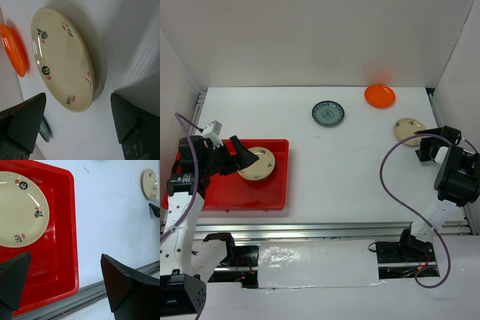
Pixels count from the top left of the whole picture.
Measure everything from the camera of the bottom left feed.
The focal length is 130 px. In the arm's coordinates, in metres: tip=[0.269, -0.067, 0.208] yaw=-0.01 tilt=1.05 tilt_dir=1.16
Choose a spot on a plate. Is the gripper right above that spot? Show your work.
Plate: at (8, 208)
Spot straight below the gripper: (21, 250)
Gap right in the picture ≈ -0.035 m
Gap up in the picture ≈ 0.088 m
Picture right, in the arm's axes = (cos(yaw), sin(yaw)) = (cos(-0.01), sin(-0.01)) = (1.000, -0.010)
Picture up, in the arm's axes = (-sin(yaw), cos(yaw)) = (0.010, 1.000)
Move = gap right × picture right + gap up × picture up = -0.035 × (1.000, -0.010) + 0.088 × (0.010, 1.000) = (-0.034, 0.088) m
Target = tip + move = (0.269, -0.067) + (-0.034, 0.088) = (0.235, 0.021) m
Distance to move = √((-0.034)² + 0.088²) = 0.094 m
Lined up (within 0.02 m)? 0.094 ≥ 0.02, so no
